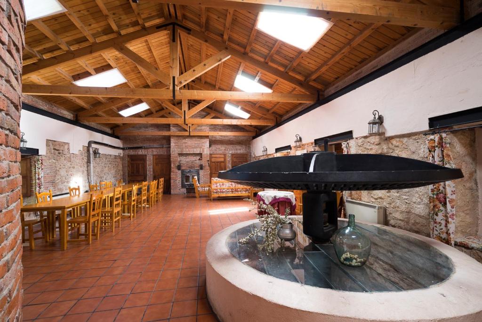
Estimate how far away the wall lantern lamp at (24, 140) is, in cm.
499.6
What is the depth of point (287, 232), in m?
2.250
